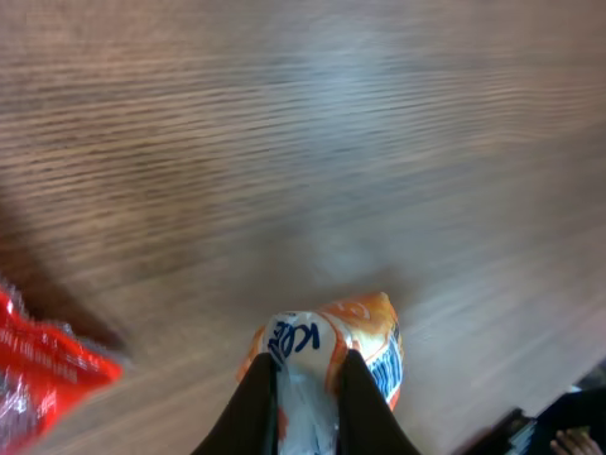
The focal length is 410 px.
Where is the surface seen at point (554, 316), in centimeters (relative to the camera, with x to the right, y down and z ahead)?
(27.8, 9.8, 44.4)

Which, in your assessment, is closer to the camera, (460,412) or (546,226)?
(546,226)

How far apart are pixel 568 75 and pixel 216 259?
0.28m

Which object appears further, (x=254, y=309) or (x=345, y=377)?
(x=254, y=309)

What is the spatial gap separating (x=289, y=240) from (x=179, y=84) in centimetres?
8.8

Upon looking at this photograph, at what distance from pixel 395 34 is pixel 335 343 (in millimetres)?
160

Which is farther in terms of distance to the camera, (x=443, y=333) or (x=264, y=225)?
(x=443, y=333)

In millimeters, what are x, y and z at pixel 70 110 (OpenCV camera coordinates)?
(-76, -38, 135)

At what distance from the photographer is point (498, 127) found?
263mm

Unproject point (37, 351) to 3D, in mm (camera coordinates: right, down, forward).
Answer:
(-90, 42, 139)

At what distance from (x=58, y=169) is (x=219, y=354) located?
0.11 metres

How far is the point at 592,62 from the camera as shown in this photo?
29.9cm

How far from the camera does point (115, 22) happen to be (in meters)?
0.13

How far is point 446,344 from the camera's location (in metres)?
0.33

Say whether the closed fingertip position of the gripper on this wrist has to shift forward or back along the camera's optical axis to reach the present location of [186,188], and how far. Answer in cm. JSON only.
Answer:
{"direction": "forward", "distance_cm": 7.0}

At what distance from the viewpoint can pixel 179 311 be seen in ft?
0.60

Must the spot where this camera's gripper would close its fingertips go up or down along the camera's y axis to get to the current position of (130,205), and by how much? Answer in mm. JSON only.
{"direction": "up", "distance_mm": 42}

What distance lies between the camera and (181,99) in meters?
0.15

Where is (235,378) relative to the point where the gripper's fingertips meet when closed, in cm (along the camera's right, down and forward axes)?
(-3.6, 4.6, 12.2)

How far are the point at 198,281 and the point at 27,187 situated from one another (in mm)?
75

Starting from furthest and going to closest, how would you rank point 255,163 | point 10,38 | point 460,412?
1. point 460,412
2. point 255,163
3. point 10,38

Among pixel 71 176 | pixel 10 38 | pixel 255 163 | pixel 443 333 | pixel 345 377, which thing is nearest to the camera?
pixel 345 377

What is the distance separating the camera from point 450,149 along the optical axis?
24.5cm

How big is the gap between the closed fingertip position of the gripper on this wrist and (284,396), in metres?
0.01

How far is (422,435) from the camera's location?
1.202 ft

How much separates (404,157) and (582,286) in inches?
14.36

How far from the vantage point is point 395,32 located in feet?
0.64
